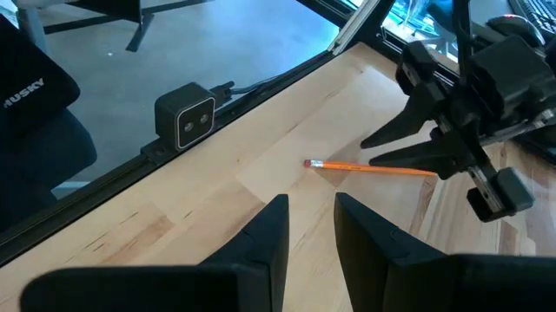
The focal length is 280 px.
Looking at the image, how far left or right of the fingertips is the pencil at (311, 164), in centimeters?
Right by 1.9 cm
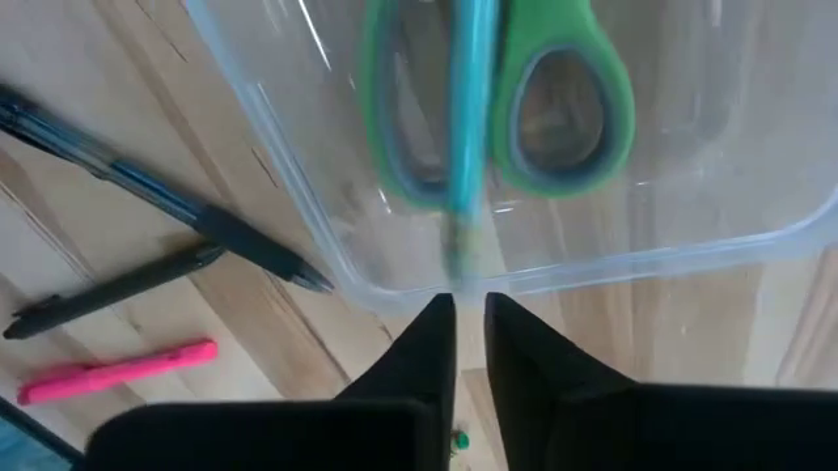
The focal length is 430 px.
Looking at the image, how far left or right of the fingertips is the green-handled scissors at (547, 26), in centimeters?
Right by 1.6 cm
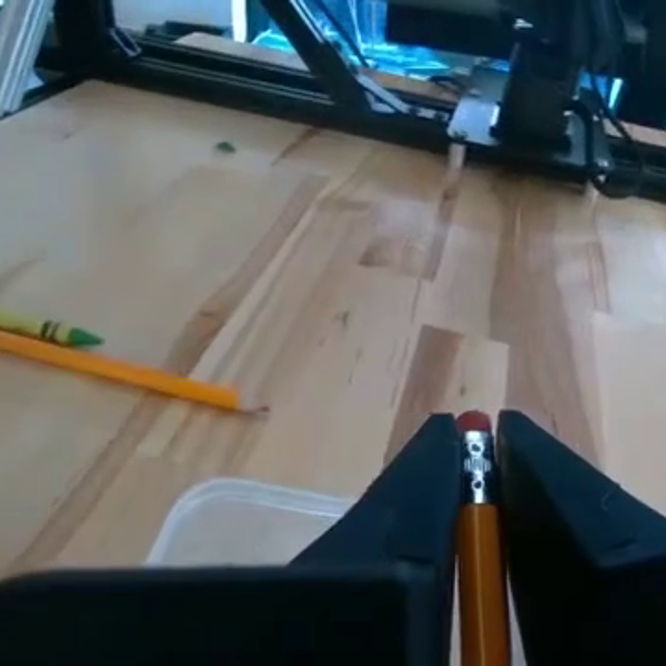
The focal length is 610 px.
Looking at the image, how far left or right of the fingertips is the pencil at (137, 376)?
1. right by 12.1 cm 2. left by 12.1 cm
2.
